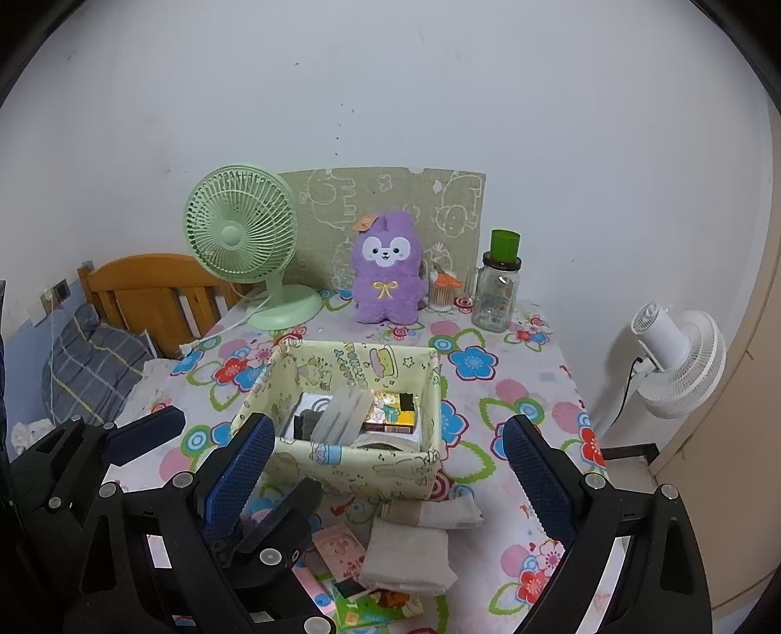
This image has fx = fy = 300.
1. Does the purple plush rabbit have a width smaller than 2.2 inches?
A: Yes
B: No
B
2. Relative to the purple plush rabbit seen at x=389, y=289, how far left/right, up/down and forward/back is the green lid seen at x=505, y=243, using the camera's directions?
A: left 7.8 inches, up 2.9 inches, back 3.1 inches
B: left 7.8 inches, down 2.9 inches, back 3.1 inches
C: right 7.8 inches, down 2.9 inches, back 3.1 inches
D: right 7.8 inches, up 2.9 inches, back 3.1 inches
D
